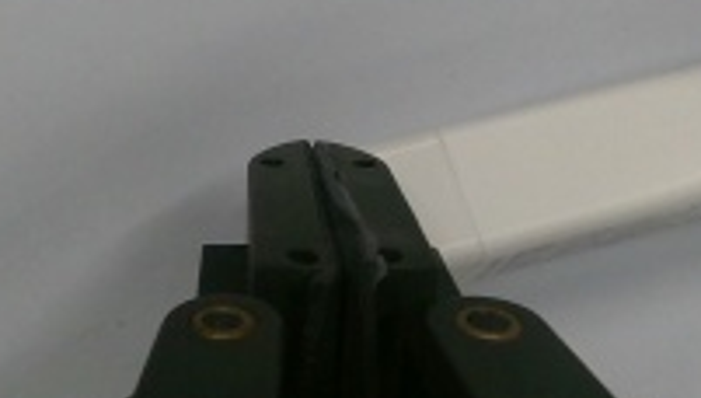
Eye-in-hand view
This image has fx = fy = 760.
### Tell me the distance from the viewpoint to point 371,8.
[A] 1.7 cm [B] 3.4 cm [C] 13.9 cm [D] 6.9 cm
C

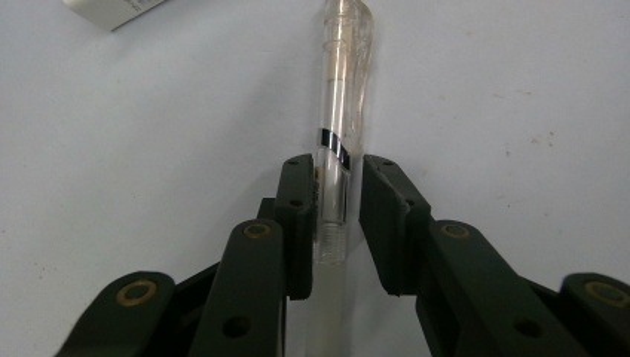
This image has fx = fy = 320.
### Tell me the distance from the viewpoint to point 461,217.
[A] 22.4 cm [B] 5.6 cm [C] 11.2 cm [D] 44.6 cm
C

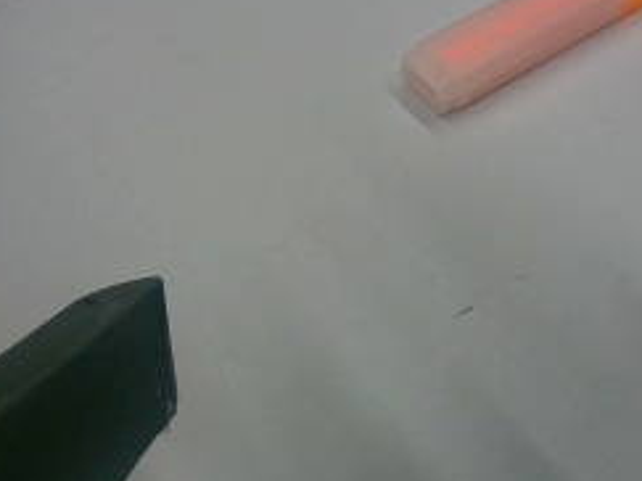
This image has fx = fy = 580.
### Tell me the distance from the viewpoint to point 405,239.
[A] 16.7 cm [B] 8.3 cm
A

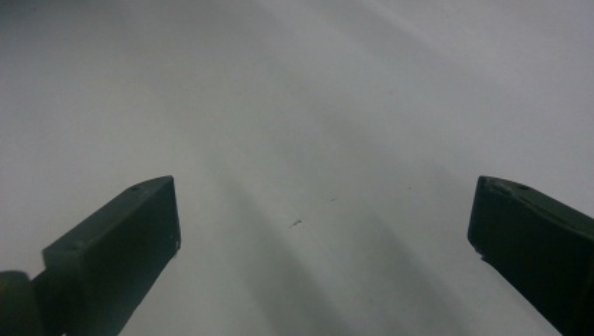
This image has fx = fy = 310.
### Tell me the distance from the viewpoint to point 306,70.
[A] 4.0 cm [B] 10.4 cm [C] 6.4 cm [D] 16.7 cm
D

